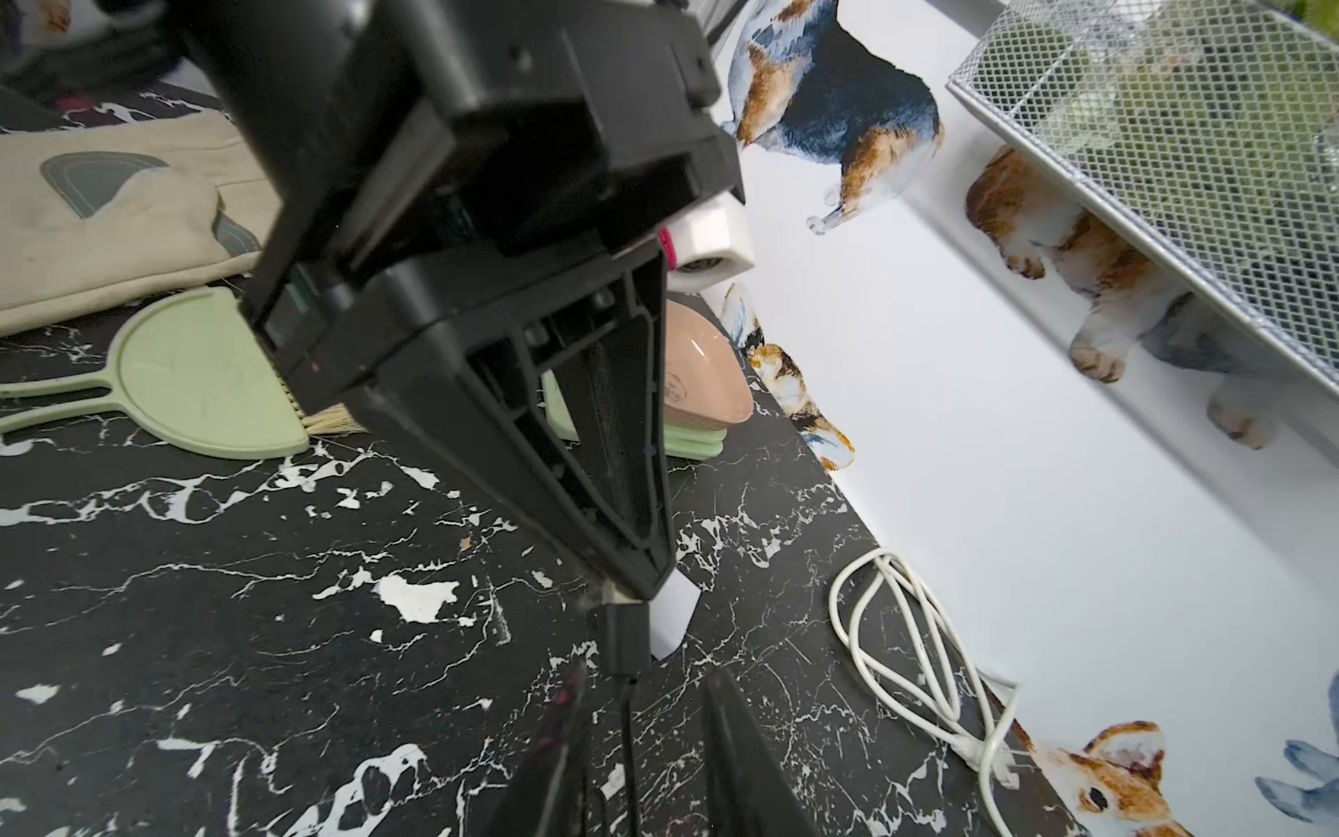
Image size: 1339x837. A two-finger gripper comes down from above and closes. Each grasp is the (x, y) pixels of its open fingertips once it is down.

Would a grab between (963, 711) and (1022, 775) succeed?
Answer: Yes

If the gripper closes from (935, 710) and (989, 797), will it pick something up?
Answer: No

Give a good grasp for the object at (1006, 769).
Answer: [[960, 707], [1025, 806]]

